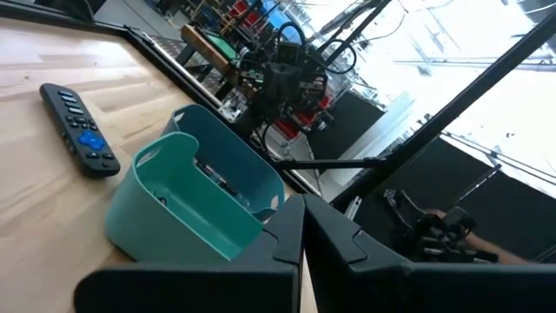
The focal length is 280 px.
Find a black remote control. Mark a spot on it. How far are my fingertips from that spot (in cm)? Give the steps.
Where the fingertips would meet: at (306, 208), depth ≈ 11.0 cm
Black remote control: at (80, 129), depth ≈ 31.5 cm
Forward = object depth - fingertip depth = 31.5 - 11.0 = 20.5 cm
Right of the fingertips ≈ -23.6 cm
Down from the fingertips ≈ -5.3 cm
Straight-line distance = √(forward² + right² + down²) = √(20.5² + (-23.6)² + (-5.3)²) = 31.7 cm
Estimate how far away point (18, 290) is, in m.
0.190
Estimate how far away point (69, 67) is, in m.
0.420
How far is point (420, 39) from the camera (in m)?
4.159
